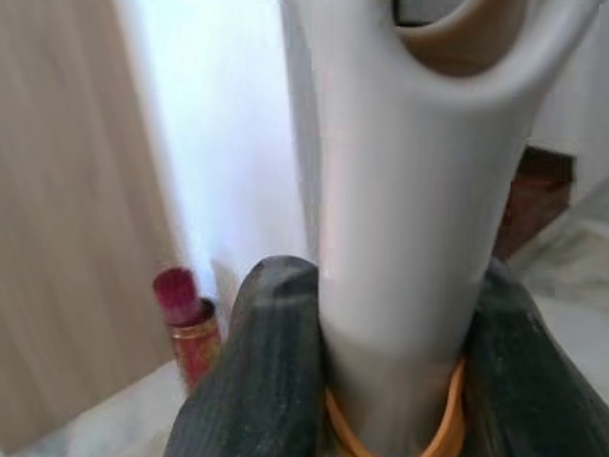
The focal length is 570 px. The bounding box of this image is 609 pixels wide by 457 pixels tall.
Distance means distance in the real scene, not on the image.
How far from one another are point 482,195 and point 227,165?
87.3cm

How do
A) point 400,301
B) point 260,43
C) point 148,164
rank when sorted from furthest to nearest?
point 148,164 > point 260,43 > point 400,301

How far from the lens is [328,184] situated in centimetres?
6.5

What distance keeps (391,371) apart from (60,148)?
3.344ft

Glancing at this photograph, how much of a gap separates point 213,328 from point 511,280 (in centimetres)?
101.5

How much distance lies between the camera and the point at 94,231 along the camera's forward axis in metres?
1.075

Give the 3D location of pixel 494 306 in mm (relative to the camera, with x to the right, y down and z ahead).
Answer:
(25, 10, 72)

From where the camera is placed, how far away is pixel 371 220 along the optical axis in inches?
2.40

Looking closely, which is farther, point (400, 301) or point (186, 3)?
point (186, 3)

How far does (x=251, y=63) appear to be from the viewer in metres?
0.781

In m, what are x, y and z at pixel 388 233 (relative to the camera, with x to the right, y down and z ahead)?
(0.009, 0.001, 0.061)

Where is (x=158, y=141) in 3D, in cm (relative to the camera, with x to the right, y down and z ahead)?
(-26.9, -16.0, 106.9)

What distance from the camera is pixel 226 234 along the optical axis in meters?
1.013

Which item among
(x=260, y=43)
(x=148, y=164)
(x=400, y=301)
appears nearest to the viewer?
(x=400, y=301)

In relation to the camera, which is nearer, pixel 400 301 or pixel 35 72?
pixel 400 301

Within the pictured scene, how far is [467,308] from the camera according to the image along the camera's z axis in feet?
0.220

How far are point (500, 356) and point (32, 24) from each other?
1.009m

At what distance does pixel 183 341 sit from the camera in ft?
3.422

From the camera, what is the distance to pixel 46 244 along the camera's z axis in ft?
3.337

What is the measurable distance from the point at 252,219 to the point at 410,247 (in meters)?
0.867

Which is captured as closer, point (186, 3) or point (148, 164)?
point (186, 3)

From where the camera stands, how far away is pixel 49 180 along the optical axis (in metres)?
0.987
